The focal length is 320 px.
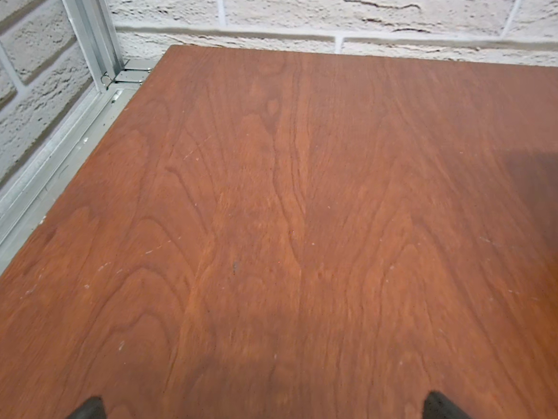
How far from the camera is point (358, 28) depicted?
39.8 cm

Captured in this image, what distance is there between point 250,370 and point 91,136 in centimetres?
29.0

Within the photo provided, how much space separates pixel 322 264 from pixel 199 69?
274 millimetres

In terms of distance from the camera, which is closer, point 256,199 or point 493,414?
point 493,414

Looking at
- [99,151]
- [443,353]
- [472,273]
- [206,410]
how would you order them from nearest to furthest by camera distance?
[206,410], [443,353], [472,273], [99,151]

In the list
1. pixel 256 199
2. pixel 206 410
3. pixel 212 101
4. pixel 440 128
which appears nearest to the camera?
pixel 206 410

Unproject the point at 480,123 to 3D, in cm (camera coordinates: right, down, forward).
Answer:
(18.6, -7.4, 30.4)

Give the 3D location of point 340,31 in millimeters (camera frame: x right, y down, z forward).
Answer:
(75, -204, 403)

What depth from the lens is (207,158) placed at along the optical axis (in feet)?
0.882

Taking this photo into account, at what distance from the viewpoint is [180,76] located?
0.357 m

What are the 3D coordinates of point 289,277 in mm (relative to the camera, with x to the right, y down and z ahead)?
(6, 39, 197)

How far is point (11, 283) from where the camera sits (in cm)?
19.3

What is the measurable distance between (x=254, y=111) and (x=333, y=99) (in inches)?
3.17

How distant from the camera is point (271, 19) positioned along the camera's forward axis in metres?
0.396

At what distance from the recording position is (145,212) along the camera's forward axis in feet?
0.753

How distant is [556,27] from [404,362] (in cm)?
44.1

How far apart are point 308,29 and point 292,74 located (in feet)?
0.276

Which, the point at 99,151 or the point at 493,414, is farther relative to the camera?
the point at 99,151

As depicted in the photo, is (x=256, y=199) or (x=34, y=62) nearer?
(x=256, y=199)

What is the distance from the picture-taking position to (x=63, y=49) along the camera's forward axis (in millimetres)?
347

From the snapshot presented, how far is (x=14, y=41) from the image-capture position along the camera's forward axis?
0.294 metres

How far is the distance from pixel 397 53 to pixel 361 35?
0.051 meters

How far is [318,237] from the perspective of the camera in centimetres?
21.6
